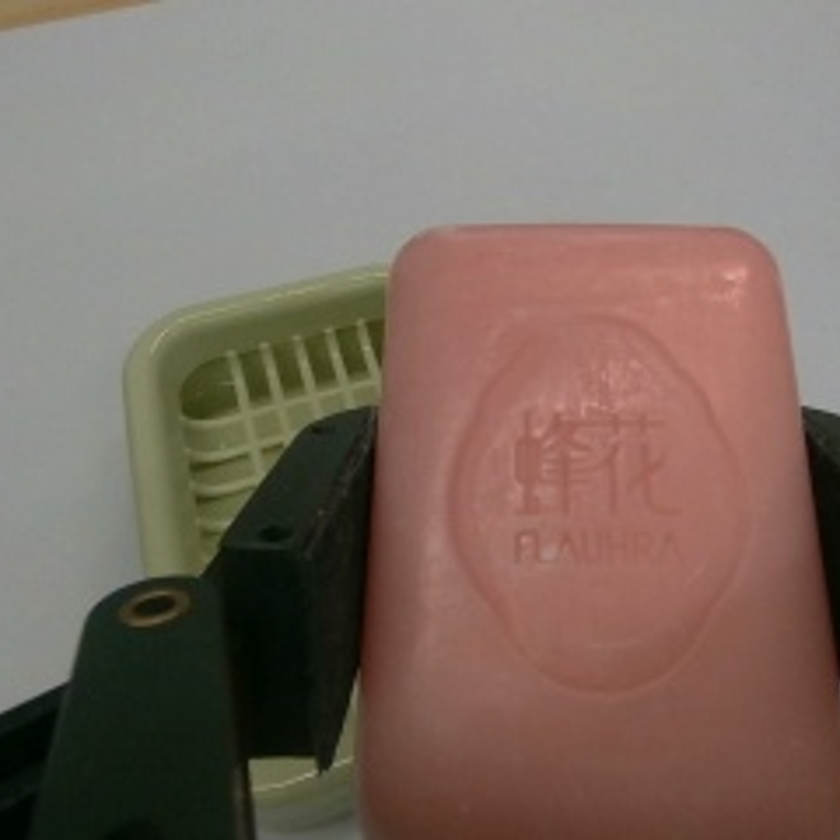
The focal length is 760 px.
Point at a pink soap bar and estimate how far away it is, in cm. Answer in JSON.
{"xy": [600, 684], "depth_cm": 6.9}
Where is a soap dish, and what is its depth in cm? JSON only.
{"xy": [260, 358], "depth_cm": 20.2}
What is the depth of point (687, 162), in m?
0.284
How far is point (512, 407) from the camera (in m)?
0.078
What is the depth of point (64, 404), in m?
0.213
